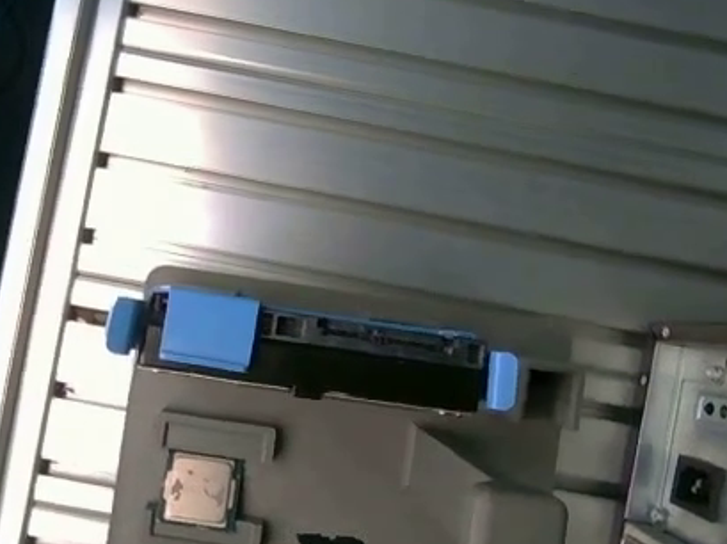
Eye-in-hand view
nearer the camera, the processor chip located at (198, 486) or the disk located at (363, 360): The disk.
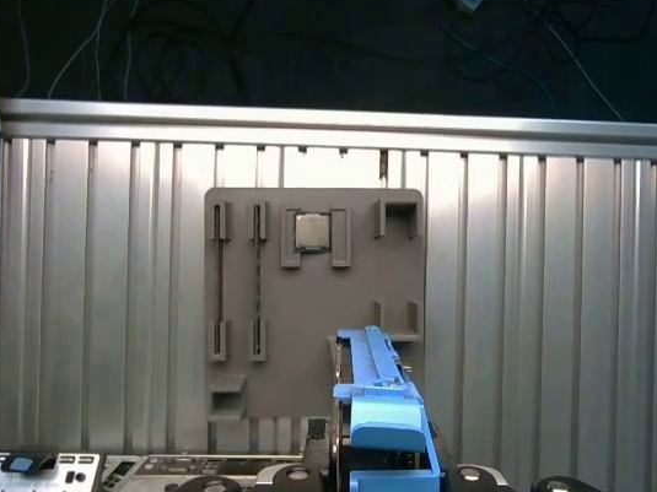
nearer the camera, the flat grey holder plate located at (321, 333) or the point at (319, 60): The flat grey holder plate located at (321, 333).
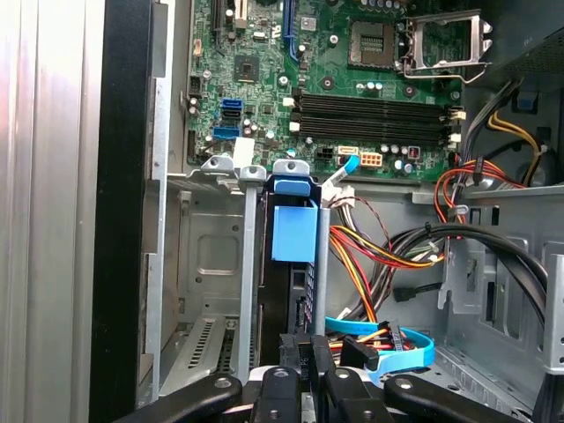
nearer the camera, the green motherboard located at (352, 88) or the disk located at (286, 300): The disk.
